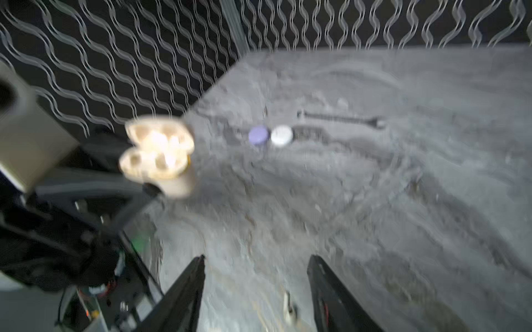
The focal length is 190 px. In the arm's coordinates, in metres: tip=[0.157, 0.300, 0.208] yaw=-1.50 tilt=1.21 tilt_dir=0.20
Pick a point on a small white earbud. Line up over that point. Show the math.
Small white earbud: pixel (287, 307)
Where the gripper would land: (305, 306)
Error right in the image ≈ -0.022 m
Error up in the image ≈ 0.001 m
Image right, in the arm's axes = (cos(yaw), sin(yaw)) = (cos(-1.50), sin(-1.50)) = (0.071, -0.997)
Image up, in the arm's axes = (-sin(yaw), cos(yaw)) = (0.997, 0.071)
Move = error right × image right + error up × image up = -0.022 × (0.071, -0.997) + 0.001 × (0.997, 0.071) = (-0.001, 0.022) m
New position = tip + move = (0.157, 0.300) + (-0.001, 0.022) = (0.156, 0.322) m
Distance to move = √((-0.001)² + 0.022²) = 0.022 m
Lined up before the move (within 0.02 m)? 0.022 ≥ 0.02, so no
